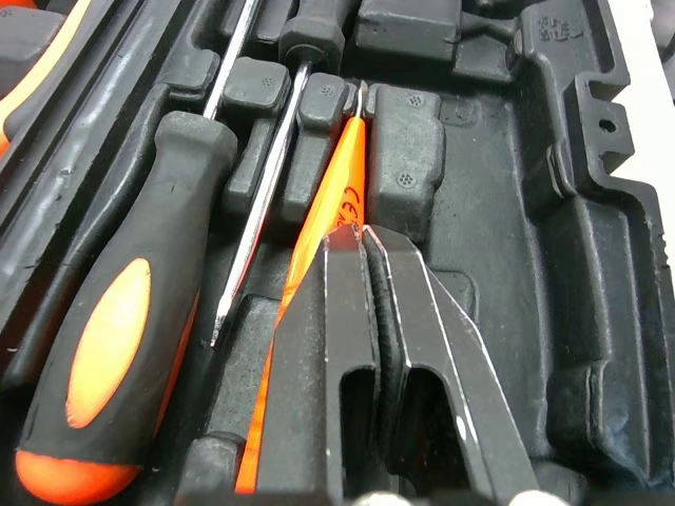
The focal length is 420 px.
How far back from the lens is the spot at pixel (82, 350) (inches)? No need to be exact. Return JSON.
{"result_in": 3}
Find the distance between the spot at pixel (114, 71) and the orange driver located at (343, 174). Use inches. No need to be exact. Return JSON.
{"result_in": 3}
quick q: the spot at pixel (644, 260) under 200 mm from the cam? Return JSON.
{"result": true}
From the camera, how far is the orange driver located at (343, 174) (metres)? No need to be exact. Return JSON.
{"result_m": 0.11}
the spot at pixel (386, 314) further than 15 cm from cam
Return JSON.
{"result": false}
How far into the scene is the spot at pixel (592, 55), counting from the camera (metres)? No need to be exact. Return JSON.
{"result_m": 0.13}
